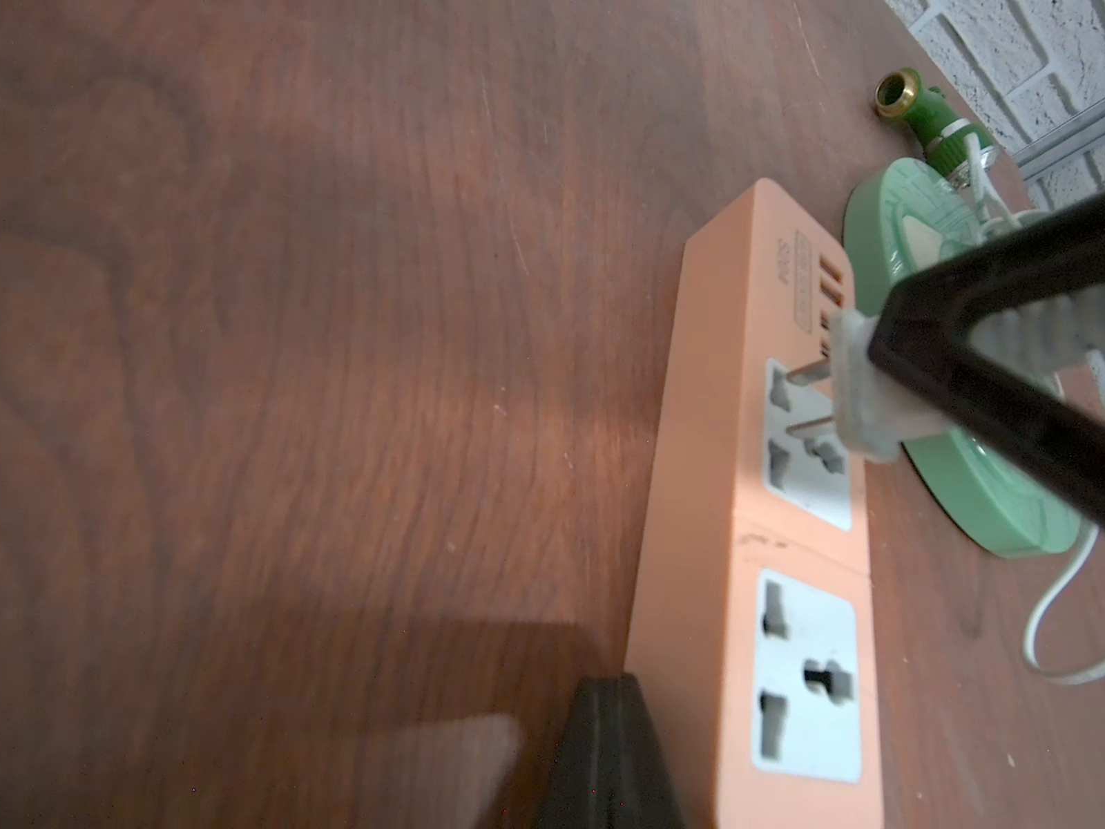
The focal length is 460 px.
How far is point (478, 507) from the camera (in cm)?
9.3
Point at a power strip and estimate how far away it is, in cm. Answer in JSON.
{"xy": [751, 626], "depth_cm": 8.6}
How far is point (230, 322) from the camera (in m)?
0.079
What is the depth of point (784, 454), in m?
0.106
